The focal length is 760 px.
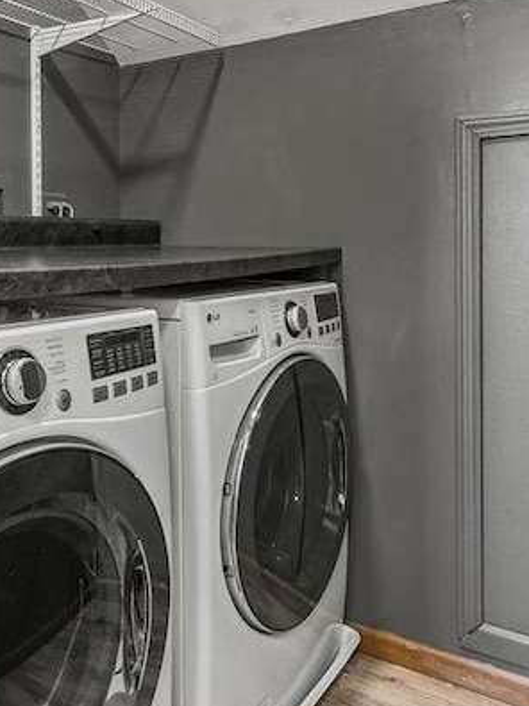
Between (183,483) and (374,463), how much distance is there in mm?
878

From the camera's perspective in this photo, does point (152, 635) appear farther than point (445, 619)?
No

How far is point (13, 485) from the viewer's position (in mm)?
859

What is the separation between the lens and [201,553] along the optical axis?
132 cm

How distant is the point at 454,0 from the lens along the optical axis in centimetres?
187

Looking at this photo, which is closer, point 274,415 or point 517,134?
point 274,415

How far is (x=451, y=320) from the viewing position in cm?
194

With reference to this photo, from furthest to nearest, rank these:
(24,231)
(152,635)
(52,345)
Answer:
1. (24,231)
2. (152,635)
3. (52,345)

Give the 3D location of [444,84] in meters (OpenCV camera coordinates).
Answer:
(0.44, -0.66, 1.90)

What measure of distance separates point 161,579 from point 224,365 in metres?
0.41

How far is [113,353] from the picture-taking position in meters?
1.05

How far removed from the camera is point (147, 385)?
1.12 m

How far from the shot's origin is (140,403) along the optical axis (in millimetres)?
1095

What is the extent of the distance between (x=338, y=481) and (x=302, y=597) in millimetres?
306

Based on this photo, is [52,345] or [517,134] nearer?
[52,345]

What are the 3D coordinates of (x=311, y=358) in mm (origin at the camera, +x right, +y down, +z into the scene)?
(100, 11, 1706)

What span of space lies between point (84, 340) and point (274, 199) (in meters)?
1.25

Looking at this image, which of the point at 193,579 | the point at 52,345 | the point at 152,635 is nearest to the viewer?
the point at 52,345

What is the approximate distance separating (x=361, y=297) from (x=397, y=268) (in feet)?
0.41

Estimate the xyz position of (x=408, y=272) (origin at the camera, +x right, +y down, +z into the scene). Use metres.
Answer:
(0.36, -0.21, 1.98)

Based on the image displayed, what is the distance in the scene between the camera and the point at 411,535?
2036 millimetres

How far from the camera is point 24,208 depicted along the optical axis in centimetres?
206

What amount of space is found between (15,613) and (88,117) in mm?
1752
